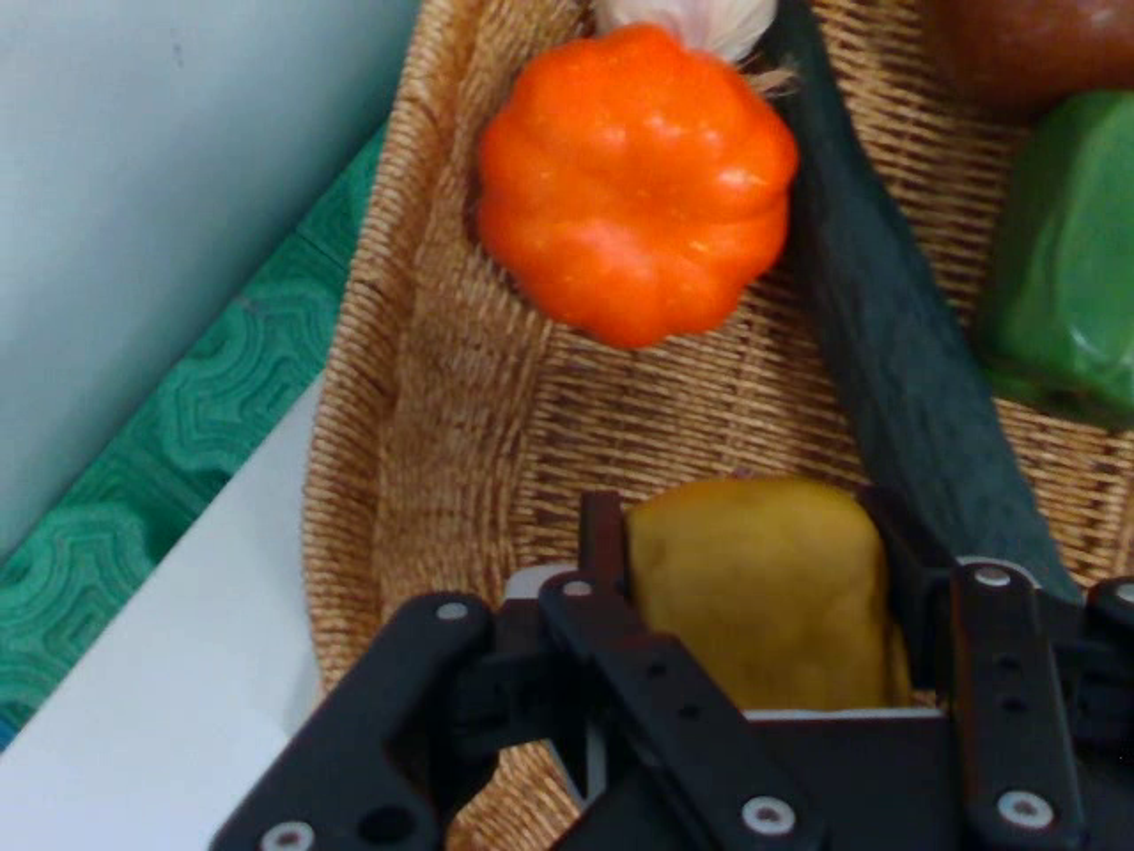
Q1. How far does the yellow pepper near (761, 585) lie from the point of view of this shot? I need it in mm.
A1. 165 mm

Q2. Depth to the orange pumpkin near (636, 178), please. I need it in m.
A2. 0.276 m

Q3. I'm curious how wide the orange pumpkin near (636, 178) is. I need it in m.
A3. 0.083 m

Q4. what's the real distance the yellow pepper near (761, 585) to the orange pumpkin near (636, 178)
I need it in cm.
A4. 14.3 cm

